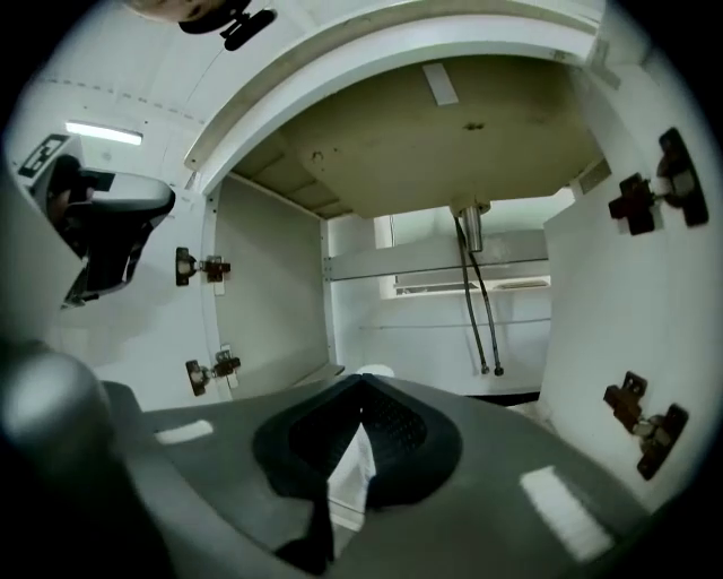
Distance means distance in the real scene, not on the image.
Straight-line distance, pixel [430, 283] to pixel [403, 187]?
16.7 inches
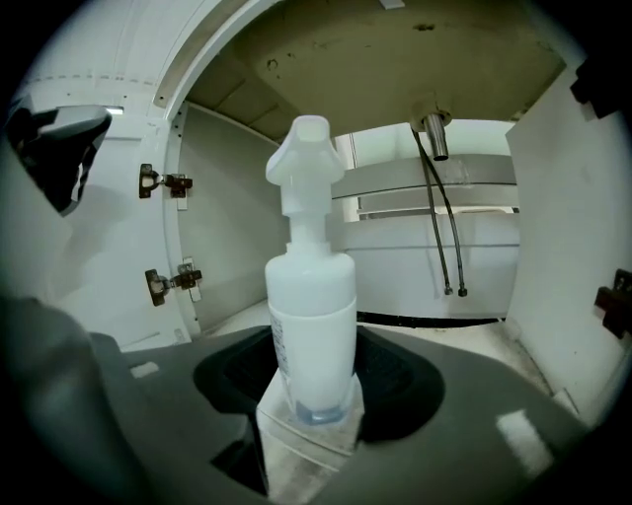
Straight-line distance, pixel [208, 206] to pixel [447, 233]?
24.8 inches
